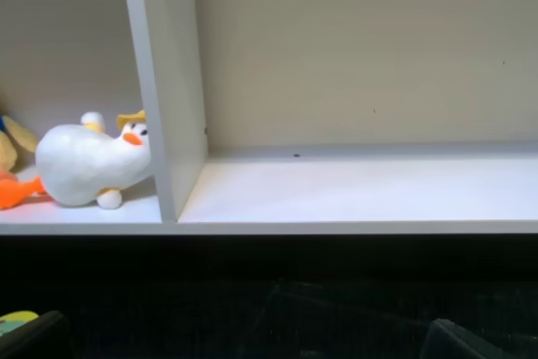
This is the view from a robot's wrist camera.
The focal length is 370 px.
<question>How far do the fingertips need to slide left or right to match up with the white plush duck at (92, 164), in inches? A rough figure will do. Digits only. Count left as positive.</question>
<answer>+7</answer>
<question>Looking down the gripper's axis, how far ahead of the tips is the white plush duck at (92, 164), in inches? A rough figure will do. Digits only.</question>
<answer>9</answer>
